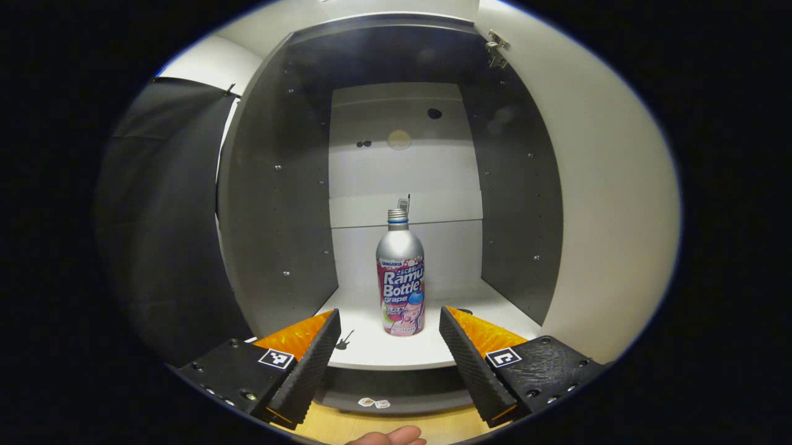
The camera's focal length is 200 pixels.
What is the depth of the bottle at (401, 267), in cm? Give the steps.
Physical size ≈ 5.7 cm
Edges: (376, 270), (425, 265)
Size in pixels = √((425 - 376)² + (270 - 265)²) = 49 px
Distance from the camera = focal length · physical size / size in pixels = 200 · 5.7 / 49 = 23.3 cm
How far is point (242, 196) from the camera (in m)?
0.153
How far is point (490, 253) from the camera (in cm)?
36.0
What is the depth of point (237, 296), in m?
0.134
